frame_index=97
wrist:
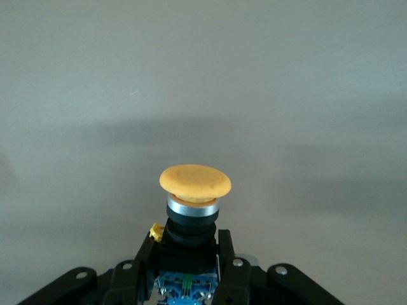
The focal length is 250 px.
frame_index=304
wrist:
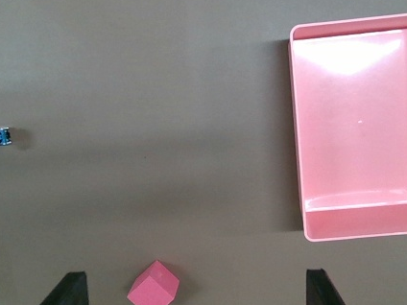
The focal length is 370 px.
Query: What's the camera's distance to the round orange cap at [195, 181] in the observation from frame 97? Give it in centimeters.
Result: About 13.5 centimetres.
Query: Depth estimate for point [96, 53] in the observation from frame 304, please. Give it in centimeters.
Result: About 63.7 centimetres.
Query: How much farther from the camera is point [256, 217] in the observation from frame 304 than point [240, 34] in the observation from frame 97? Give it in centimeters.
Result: 41.3 centimetres.
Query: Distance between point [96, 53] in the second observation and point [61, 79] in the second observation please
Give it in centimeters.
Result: About 7.9 centimetres.
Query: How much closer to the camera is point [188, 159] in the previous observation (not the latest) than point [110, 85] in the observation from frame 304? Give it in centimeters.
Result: 35.6 centimetres.
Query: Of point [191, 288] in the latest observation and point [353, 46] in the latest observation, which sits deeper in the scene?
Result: Point [191, 288] in the latest observation.
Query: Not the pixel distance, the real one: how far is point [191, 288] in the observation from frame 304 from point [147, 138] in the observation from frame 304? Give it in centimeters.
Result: About 29.6 centimetres.
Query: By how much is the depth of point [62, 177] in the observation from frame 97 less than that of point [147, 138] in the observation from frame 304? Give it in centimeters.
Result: 33.3 centimetres.
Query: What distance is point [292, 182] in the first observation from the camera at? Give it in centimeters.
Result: About 27.2 centimetres.
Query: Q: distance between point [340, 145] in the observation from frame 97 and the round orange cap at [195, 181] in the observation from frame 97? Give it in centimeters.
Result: About 19.1 centimetres.
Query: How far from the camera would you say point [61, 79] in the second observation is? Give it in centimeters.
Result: About 65.2 centimetres.
